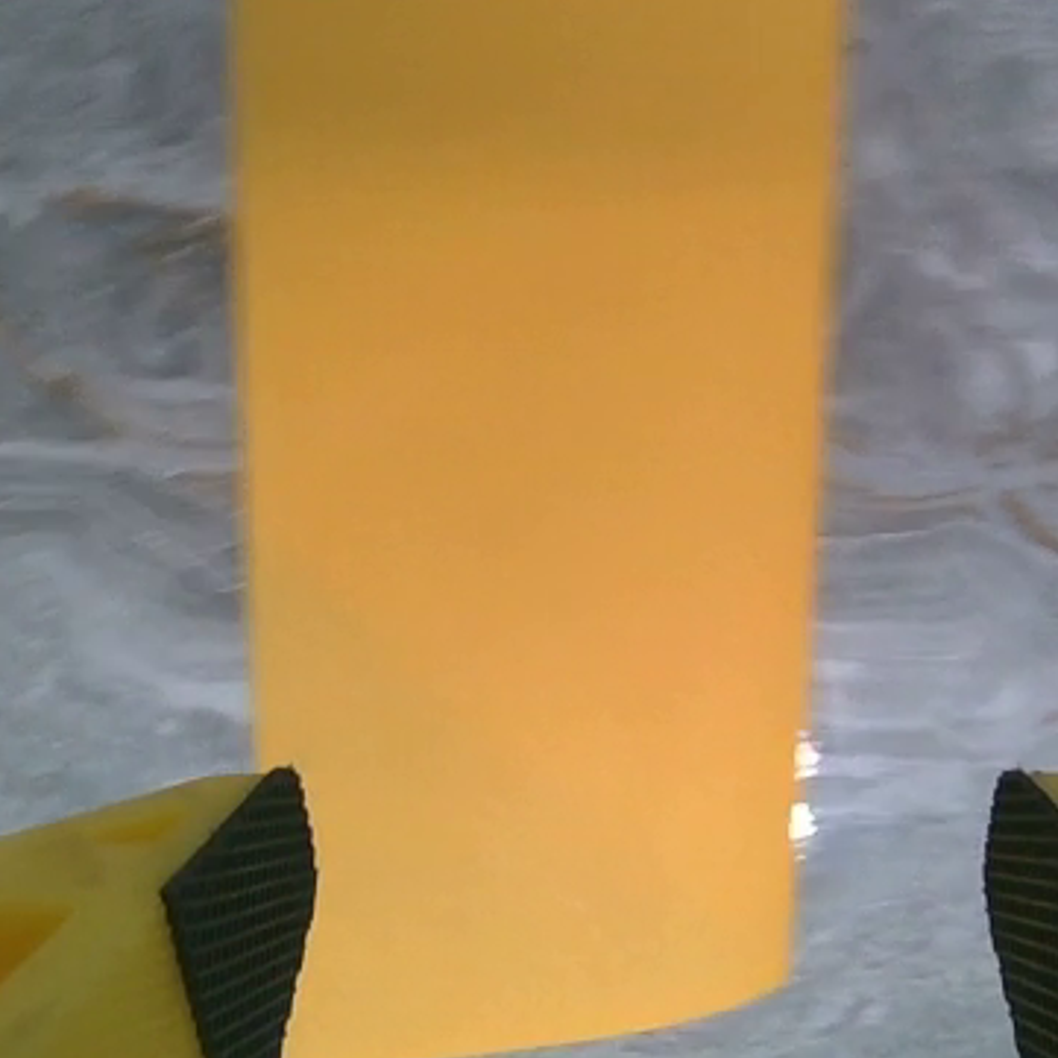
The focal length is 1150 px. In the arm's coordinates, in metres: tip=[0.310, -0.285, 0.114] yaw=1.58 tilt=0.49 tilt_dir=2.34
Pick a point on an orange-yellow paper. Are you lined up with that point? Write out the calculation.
Orange-yellow paper: at (537, 109)
Spot straight below the gripper: (424, 556)
Gap right in the image ≈ 0.019 m
Gap up in the image ≈ 0.071 m
Image right, in the arm's axes = (cos(yaw), sin(yaw)) = (cos(1.58), sin(1.58)) = (-0.009, 1.000)
Image up, in the arm's axes = (-sin(yaw), cos(yaw)) = (-1.000, -0.009)
Move = gap right × image right + gap up × image up = 0.019 × (-0.009, 1.000) + 0.071 × (-1.000, -0.009) = (-0.071, 0.018) m
New position = tip + move = (0.310, -0.285) + (-0.071, 0.018) = (0.239, -0.267) m
Distance to move = √((-0.071)² + 0.018²) = 0.073 m
Lined up (within 0.02 m)? 0.073 ≥ 0.02, so no
